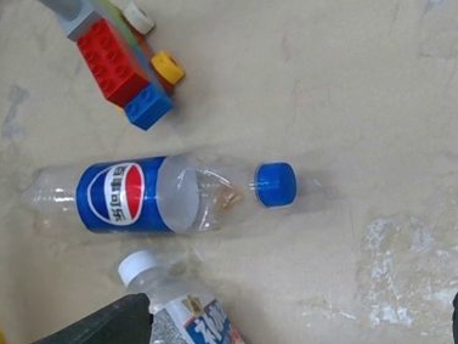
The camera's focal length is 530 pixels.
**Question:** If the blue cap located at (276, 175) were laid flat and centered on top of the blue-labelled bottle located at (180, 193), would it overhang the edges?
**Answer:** no

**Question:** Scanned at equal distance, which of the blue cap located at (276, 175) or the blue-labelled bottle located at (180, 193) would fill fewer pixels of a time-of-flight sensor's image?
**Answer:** the blue cap

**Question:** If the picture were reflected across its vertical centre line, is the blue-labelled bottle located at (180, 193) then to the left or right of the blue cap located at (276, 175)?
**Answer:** right

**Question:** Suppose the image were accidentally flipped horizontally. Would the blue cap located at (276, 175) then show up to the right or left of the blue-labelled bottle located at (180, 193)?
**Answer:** left

